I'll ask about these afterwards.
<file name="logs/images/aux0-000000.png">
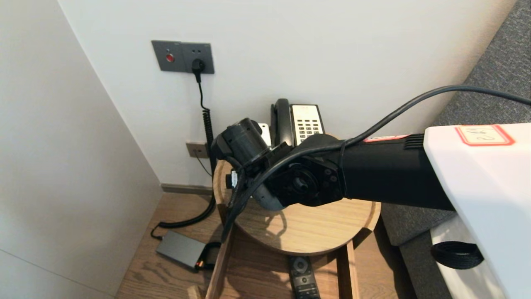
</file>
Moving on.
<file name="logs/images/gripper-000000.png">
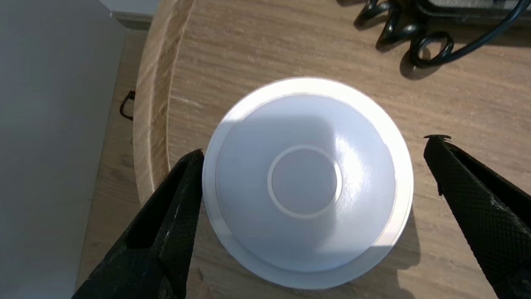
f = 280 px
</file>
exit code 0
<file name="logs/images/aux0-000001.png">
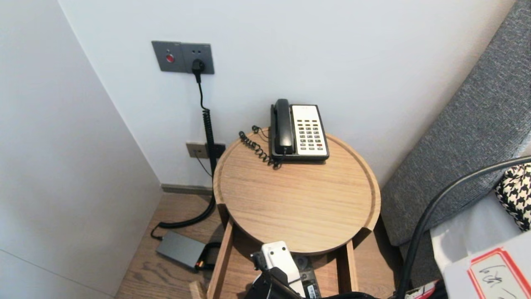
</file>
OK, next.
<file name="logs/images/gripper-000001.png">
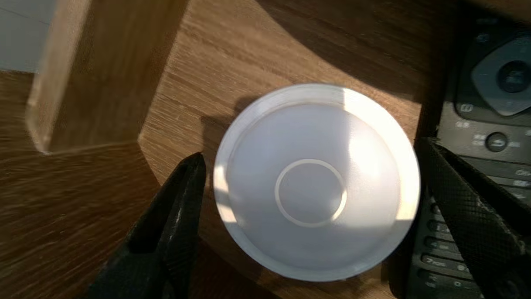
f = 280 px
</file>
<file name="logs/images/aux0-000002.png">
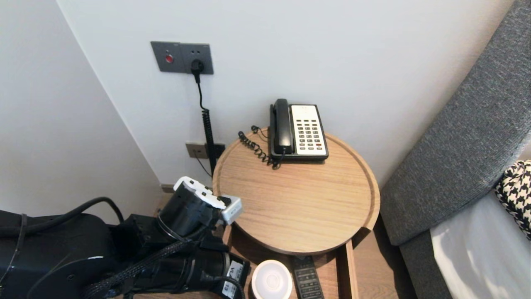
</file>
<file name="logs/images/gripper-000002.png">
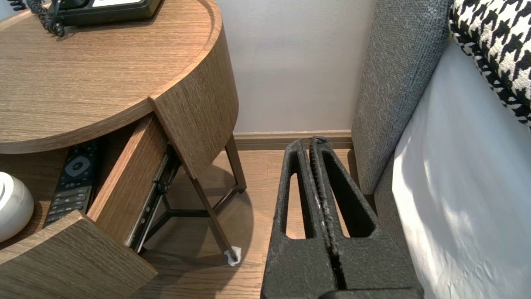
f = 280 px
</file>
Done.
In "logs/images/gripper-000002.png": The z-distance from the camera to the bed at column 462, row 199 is 0.305 m.
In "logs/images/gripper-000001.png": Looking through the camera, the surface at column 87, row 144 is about 0.144 m away.
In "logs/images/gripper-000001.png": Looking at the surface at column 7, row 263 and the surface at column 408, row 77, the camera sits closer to the surface at column 7, row 263.
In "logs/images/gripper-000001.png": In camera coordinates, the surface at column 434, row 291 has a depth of 0.136 m.
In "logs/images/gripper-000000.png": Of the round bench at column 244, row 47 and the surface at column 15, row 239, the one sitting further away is the surface at column 15, row 239.
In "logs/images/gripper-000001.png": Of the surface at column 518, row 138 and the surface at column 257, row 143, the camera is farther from the surface at column 518, row 138.
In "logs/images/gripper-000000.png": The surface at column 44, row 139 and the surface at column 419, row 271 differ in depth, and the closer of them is the surface at column 419, row 271.
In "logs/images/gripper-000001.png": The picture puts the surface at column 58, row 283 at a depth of 0.101 m.
